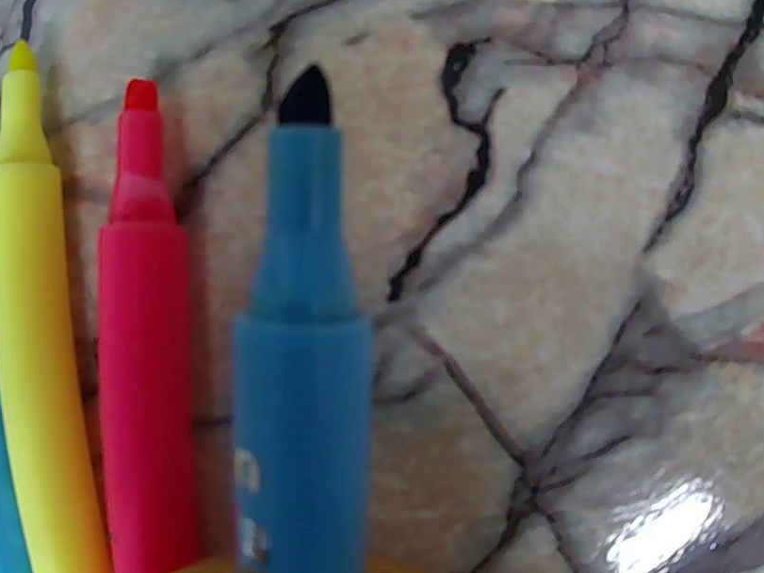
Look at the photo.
How should the jaws travel relative to themselves to get to the uncapped blue pen at column 302, row 338?
A. left 0 centimeters, up 5 centimeters, back 1 centimeter
B. left 0 centimeters, down 5 centimeters, back 1 centimeter
Answer:
A.
